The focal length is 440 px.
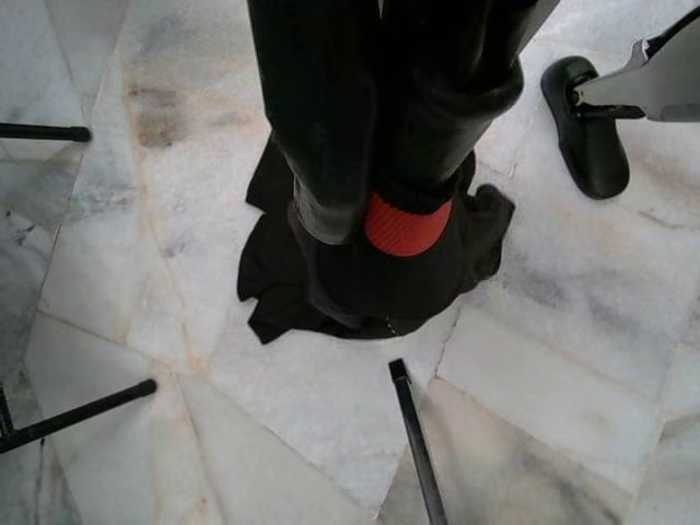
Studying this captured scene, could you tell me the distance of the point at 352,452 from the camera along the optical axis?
0.612 m

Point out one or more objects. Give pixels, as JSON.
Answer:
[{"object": "dark cloth", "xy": [361, 284]}]

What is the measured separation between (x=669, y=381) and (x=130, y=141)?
0.811 m

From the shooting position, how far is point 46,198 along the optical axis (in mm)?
672

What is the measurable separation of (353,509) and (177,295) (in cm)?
39.7

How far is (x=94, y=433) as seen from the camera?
65.8cm

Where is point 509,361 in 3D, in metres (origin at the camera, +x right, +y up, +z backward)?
(0.210, -0.127, -0.579)

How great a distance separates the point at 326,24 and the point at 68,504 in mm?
836

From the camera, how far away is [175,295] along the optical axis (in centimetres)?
64.2

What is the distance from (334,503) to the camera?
616 millimetres

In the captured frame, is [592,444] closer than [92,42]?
Yes

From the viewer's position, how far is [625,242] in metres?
0.561

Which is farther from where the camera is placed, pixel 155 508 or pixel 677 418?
pixel 155 508

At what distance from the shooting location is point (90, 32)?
65.5 cm

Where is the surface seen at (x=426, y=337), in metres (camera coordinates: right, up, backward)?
(0.102, -0.096, -0.594)

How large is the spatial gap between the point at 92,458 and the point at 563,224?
0.762 m

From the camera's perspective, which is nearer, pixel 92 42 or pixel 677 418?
pixel 677 418

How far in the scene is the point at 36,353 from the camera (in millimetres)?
674
